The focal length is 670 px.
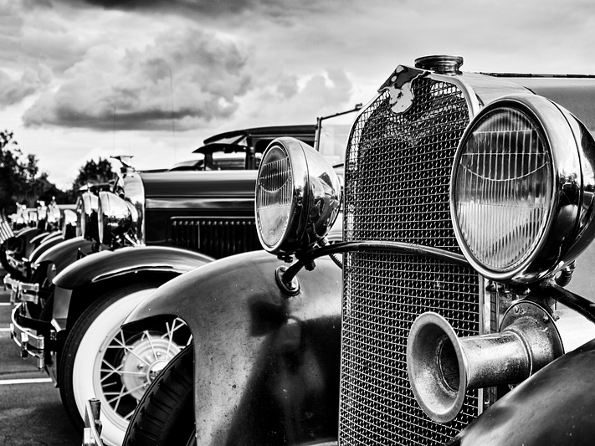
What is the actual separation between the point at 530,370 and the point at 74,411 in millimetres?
2998

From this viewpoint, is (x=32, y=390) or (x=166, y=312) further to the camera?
(x=32, y=390)

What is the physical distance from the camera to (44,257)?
226 inches

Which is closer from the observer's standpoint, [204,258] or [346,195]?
[346,195]

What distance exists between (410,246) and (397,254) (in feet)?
0.47

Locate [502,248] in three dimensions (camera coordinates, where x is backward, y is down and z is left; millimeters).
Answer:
(-1058, 41, -324)

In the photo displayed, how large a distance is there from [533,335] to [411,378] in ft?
0.73

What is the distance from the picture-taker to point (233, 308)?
1951 millimetres

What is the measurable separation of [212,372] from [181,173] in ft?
12.3

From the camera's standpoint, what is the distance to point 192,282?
2.07 meters

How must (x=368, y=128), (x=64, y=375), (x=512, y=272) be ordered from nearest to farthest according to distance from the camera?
(x=512, y=272), (x=368, y=128), (x=64, y=375)

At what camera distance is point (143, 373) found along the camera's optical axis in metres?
3.58

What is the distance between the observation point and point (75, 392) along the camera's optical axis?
354 centimetres

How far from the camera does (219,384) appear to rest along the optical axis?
1826 mm

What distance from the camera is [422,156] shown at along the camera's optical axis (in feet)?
4.81

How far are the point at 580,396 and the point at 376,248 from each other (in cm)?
73

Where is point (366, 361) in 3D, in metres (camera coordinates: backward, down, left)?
(-1.69, 0.35, -0.17)

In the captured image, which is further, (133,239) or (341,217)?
(133,239)

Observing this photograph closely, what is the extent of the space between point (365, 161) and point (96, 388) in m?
2.44

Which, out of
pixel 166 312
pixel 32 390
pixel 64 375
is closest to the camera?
pixel 166 312

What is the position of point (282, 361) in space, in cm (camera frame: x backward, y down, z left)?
(-187, 38, 4)

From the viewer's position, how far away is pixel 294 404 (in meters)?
1.85

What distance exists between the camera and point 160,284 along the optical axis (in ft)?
12.6
